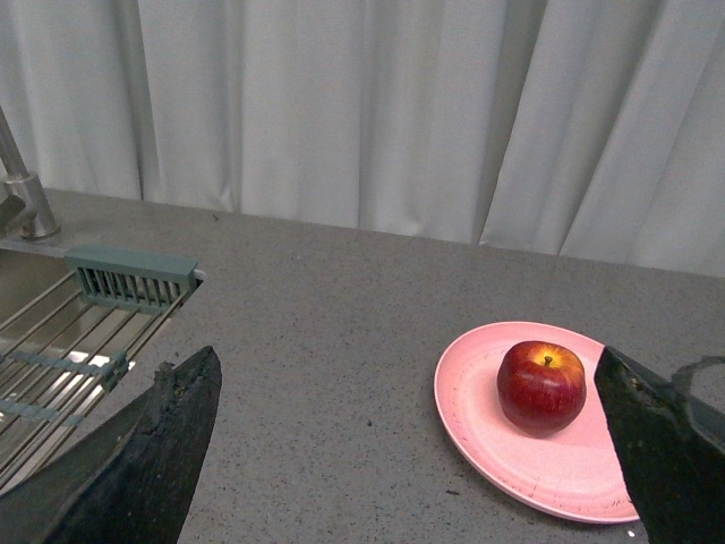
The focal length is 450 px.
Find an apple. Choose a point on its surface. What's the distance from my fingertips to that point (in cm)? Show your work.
Where the fingertips would meet: at (407, 360), depth ≈ 10.2 cm
Apple: at (539, 380), depth ≈ 38.7 cm
Ahead = object depth − fingertip depth = 38.7 − 10.2 = 28.5 cm
Right of the fingertips ≈ 14.3 cm
Down from the fingertips ≈ 6.9 cm
Straight-line distance = √(ahead² + right² + down²) = √(28.5² + 14.3² + 6.9²) = 32.6 cm
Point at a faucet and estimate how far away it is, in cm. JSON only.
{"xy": [26, 212], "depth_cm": 66.9}
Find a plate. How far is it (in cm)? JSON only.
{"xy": [564, 475], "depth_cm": 39.0}
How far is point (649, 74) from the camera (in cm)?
54.1
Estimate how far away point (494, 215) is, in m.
0.69
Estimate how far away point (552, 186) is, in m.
0.66
